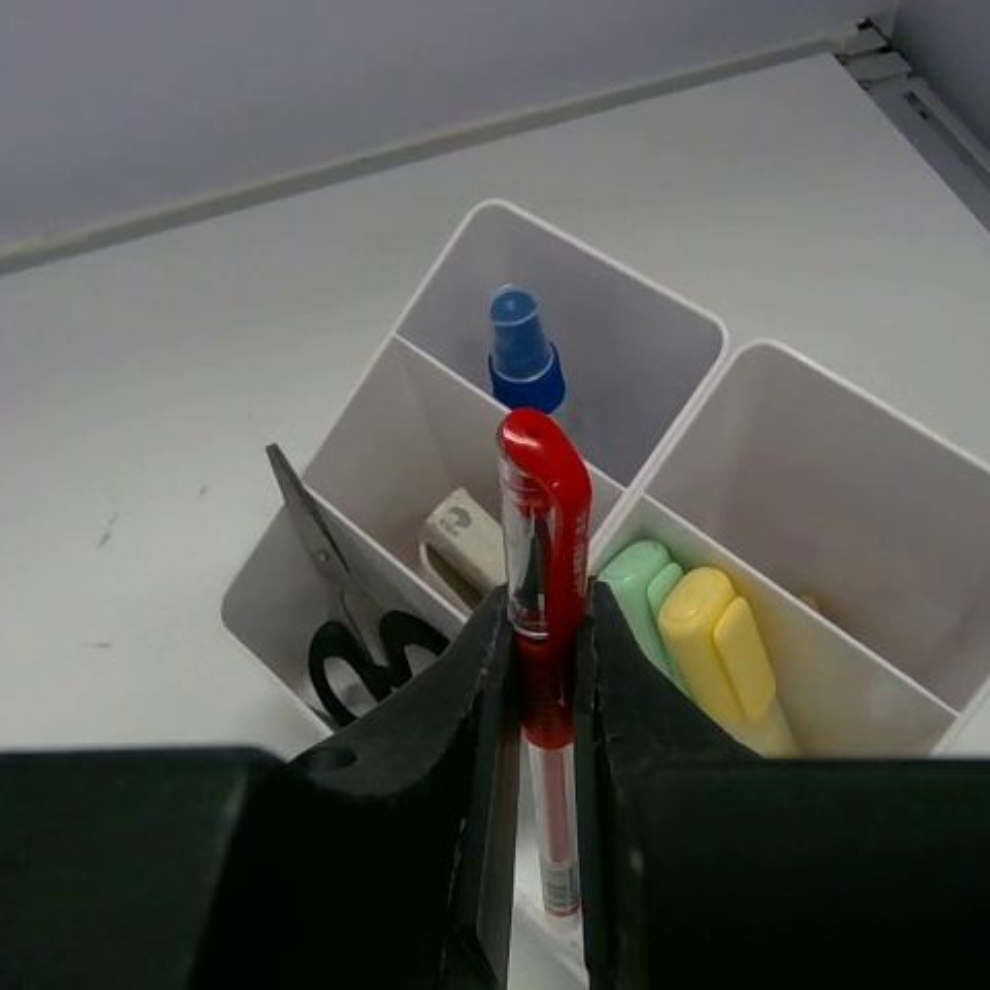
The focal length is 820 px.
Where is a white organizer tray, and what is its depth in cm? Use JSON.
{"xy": [889, 444], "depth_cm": 20.7}
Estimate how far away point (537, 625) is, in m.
0.12
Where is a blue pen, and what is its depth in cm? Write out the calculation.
Position in the image: (526, 351)
Edge pixels: (490, 355), (553, 346)
Apparent span = sqrt((553 - 490)^2 + (355 - 346)^2) = 64 px
Actual span ≈ 1.9 cm
Distance = focal length * actual span / apparent span = 820 * 1.9 / 64 = 24.3 cm
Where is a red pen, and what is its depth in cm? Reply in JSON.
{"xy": [543, 516], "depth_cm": 10.8}
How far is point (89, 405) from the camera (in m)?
0.39
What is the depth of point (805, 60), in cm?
49.8
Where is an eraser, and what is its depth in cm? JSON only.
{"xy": [460, 541], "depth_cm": 25.1}
